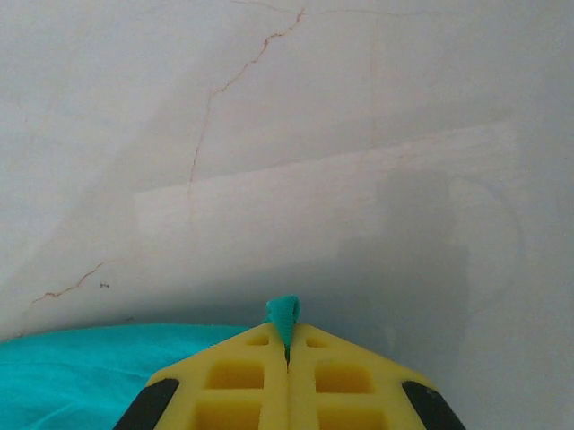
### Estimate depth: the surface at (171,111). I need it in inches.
around 6.9 in

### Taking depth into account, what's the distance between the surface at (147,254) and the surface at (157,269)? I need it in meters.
around 0.009 m

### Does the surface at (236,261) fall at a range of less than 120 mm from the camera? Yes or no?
no

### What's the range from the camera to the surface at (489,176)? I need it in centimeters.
around 13.2 cm

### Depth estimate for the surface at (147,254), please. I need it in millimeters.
around 183 mm

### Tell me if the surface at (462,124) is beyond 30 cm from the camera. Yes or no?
no

